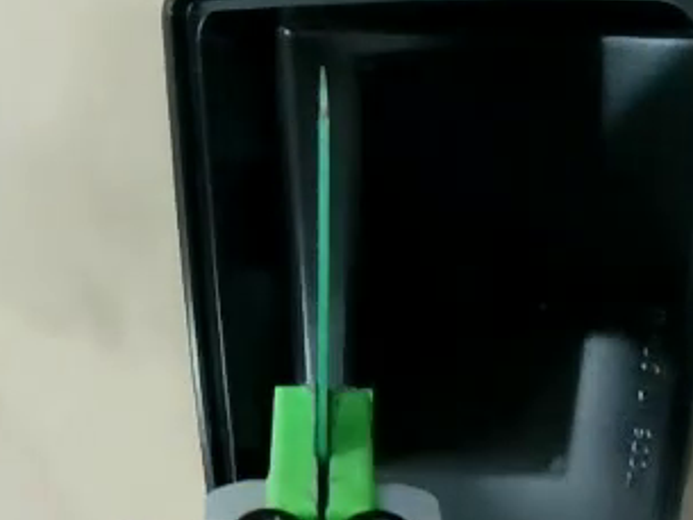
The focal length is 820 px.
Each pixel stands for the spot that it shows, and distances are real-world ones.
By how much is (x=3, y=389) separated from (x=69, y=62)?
204 mm

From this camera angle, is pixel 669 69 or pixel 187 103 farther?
pixel 187 103

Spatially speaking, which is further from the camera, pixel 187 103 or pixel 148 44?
pixel 148 44

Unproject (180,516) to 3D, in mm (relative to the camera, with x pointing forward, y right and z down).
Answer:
(310, -65, 103)

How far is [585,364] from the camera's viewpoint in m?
0.17

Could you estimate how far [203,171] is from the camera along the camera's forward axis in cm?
20.3

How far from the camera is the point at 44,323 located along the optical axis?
0.35 meters

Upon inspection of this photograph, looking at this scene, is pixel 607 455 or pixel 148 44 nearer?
pixel 607 455

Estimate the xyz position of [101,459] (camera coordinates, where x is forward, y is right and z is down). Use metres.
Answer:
(0.345, -0.108, 0.090)

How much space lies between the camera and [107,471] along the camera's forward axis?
34.3 centimetres

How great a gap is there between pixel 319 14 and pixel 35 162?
0.605 feet

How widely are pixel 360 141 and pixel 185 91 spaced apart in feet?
0.15

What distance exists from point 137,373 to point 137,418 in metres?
0.02

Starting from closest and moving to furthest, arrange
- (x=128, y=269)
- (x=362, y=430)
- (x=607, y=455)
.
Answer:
(x=362, y=430), (x=607, y=455), (x=128, y=269)

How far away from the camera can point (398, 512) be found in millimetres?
120

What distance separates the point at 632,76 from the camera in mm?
148

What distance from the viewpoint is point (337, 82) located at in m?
0.20

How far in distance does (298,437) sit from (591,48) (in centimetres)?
9.3

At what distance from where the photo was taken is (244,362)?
0.22 metres

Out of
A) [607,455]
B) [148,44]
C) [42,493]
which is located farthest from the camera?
[42,493]

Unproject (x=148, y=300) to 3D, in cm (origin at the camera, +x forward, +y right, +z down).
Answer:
(28.5, -7.0, 1.5)

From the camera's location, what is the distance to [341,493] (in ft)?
0.40

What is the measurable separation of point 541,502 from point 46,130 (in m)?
0.23
